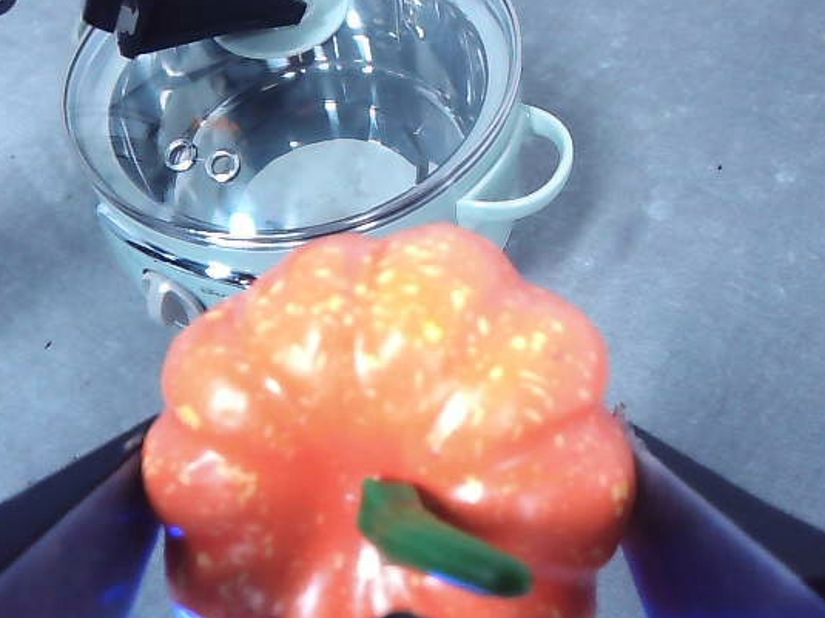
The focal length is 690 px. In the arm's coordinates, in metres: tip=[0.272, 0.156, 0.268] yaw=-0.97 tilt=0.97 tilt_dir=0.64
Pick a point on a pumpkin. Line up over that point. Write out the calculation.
Pumpkin: at (384, 449)
Where the gripper would land: (387, 433)
Offset right in the image ≈ 0.001 m
Offset up in the image ≈ -0.019 m
Image right, in the arm's axes = (cos(yaw), sin(yaw)) = (cos(-0.97), sin(-0.97)) = (0.565, -0.825)
Image up, in the arm's axes = (-sin(yaw), cos(yaw)) = (0.825, 0.565)
Move = offset right * image right + offset up * image up = 0.001 * (0.565, -0.825) + (-0.019) * (0.825, 0.565) = (-0.015, -0.012) m
Goal = tip + move = (0.272, 0.156) + (-0.015, -0.012) = (0.257, 0.144) m
Distance to move = sqrt((-0.015)^2 + (-0.012)^2) = 0.019 m
Already lined up (within 0.02 m)? 0.019 < 0.02, so yes
